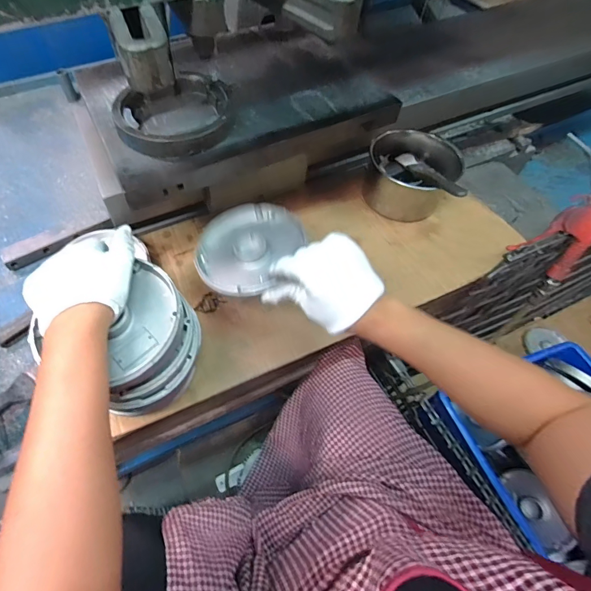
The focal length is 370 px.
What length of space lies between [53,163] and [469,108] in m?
0.953

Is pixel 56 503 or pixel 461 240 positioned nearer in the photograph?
pixel 56 503

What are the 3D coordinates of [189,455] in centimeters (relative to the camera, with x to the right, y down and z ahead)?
(-31.2, 45.0, 105.6)

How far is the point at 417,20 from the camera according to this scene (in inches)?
45.27

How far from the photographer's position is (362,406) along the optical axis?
2.016ft

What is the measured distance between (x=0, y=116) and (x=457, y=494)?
53.93 inches

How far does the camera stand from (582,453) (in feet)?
1.191

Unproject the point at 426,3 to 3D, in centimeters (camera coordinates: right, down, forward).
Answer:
(38.5, -88.9, 111.9)

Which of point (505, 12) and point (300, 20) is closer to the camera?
point (300, 20)

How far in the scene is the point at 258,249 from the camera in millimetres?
460

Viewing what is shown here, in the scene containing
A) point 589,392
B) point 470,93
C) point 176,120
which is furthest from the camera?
point 589,392

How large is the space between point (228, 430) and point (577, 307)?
4.287 ft

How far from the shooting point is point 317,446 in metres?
0.611

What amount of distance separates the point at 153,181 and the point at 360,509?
479 millimetres

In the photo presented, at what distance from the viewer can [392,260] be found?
0.615 m

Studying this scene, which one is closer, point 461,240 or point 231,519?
point 231,519

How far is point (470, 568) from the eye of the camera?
0.903 feet

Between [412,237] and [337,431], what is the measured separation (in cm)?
33.9

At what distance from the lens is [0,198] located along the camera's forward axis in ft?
2.533

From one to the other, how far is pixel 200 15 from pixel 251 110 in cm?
27.5

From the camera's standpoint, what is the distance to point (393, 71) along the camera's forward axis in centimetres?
67.0

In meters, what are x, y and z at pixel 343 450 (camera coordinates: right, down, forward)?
(0.062, 0.223, 0.576)

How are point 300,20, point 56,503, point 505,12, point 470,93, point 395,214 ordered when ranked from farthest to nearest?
point 505,12 > point 470,93 > point 395,214 > point 300,20 > point 56,503
